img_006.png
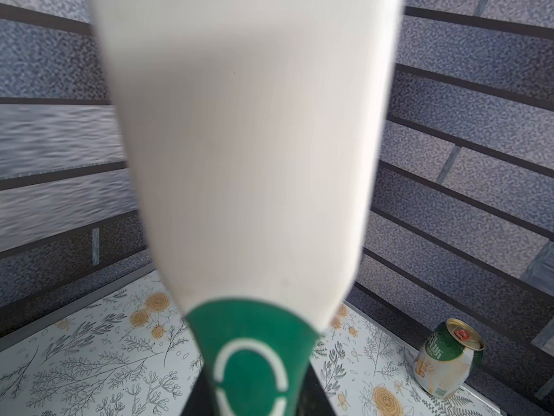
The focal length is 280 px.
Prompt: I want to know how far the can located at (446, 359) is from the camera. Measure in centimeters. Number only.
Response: 43.5

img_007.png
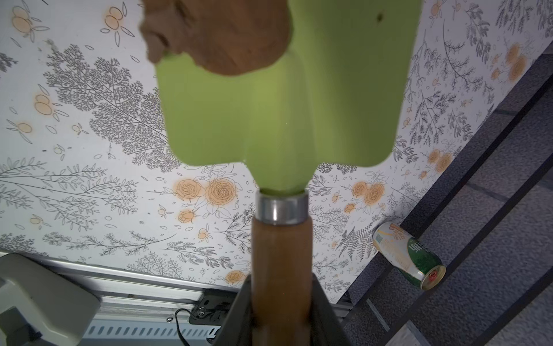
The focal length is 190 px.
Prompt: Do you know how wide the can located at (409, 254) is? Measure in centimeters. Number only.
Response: 6.1

